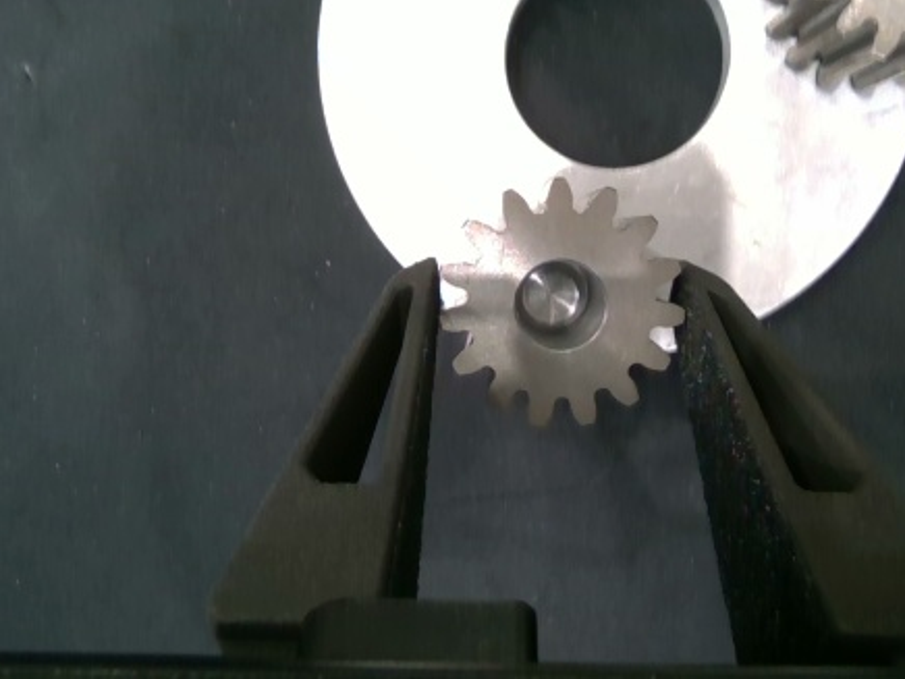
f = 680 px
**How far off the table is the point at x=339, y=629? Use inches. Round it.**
~4 inches.

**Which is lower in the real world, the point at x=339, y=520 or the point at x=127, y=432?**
The point at x=127, y=432.

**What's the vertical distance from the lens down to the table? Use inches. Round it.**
~7 inches.

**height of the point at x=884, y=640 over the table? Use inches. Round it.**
~4 inches.

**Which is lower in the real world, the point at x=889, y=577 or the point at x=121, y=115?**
The point at x=121, y=115.

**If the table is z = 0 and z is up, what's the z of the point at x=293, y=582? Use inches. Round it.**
~4 inches.

